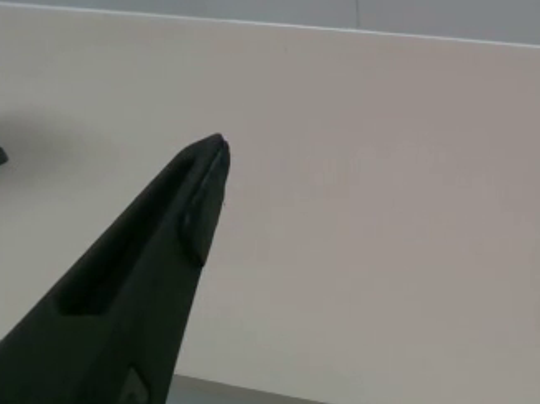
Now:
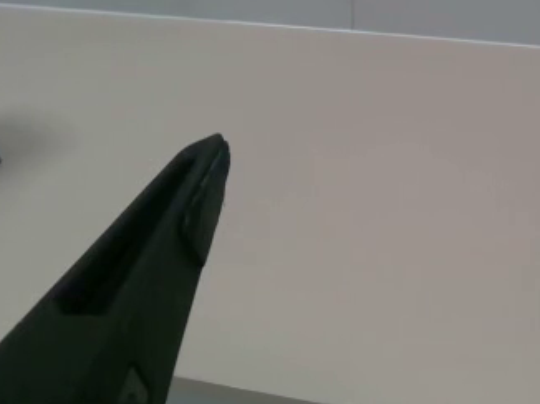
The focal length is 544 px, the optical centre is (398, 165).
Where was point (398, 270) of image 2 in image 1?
[400, 271]
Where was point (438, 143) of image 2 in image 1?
[440, 143]
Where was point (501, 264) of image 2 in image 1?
[502, 264]
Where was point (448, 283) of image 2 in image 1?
[449, 284]
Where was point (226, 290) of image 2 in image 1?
[229, 289]
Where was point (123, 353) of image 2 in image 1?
on the gripper
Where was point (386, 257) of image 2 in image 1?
[388, 257]
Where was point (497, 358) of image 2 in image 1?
[498, 359]
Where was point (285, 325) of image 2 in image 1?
[288, 324]
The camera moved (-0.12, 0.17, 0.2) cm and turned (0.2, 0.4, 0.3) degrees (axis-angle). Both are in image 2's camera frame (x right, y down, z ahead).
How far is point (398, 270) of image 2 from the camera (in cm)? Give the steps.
In image 1: (400, 271)
Lens distortion: small
With the camera's turn undone = (400, 271) rotated by (-0.2, -0.4, -0.3) degrees = (397, 273)
Parallax in y = 273 − 270 = 3 px, too small to triangulate
Estimated depth ≈ 39.5 cm
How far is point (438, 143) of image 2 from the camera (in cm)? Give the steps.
In image 1: (440, 143)
Lens distortion: small
With the camera's turn undone = (440, 143) rotated by (-0.2, -0.4, -0.3) degrees = (436, 145)
Parallax in x = 436 − 438 = -2 px, too small to triangulate
Estimated depth ≈ 51.2 cm
